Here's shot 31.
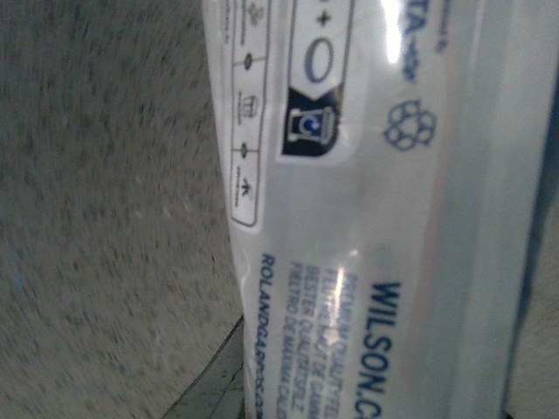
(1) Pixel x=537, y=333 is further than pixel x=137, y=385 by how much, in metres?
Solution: That's about 0.094 m.
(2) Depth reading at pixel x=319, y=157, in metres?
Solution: Depth: 0.053 m.
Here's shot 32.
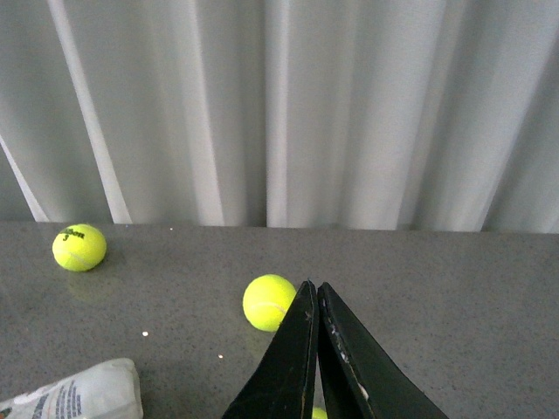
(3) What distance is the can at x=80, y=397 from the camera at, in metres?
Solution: Estimated at 0.290 m.
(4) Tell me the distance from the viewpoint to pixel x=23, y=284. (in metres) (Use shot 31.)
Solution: 0.146 m from the camera.
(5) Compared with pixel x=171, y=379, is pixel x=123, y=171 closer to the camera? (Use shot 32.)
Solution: No
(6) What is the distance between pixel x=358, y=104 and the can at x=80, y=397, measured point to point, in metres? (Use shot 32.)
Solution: About 0.488 m.
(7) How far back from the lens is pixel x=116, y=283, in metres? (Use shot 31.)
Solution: I'd estimate 0.160 m.
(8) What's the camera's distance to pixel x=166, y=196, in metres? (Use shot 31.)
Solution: Around 0.161 m.
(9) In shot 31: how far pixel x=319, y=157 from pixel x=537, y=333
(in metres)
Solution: Somewhere around 0.298 m.
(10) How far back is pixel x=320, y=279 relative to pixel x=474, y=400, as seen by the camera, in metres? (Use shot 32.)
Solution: 0.157 m.
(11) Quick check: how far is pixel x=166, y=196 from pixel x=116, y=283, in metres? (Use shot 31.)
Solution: The distance is about 0.046 m.
